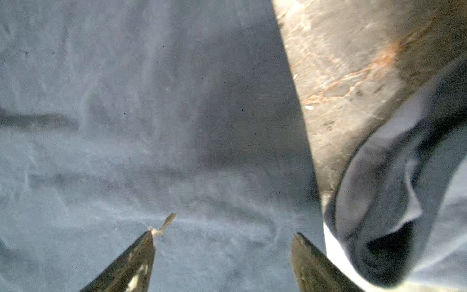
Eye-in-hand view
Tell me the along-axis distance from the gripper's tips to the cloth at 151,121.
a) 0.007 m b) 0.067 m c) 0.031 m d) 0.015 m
b

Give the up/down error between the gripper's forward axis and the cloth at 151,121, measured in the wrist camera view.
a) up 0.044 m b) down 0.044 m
a

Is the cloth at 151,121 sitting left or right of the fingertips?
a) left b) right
a

